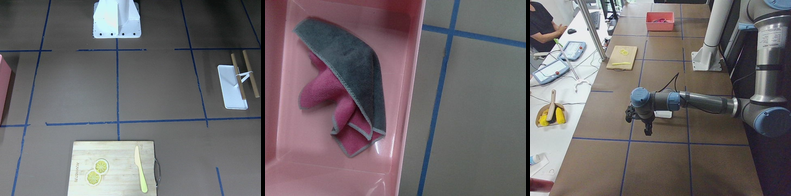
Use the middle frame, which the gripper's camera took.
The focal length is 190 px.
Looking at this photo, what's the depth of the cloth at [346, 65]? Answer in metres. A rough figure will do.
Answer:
0.30 m
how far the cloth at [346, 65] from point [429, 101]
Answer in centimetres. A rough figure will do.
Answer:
16 cm
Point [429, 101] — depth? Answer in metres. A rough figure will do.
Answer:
0.35 m
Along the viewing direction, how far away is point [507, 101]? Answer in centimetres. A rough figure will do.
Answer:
36 cm
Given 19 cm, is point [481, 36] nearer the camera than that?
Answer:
no
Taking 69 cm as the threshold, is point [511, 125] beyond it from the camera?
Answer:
no
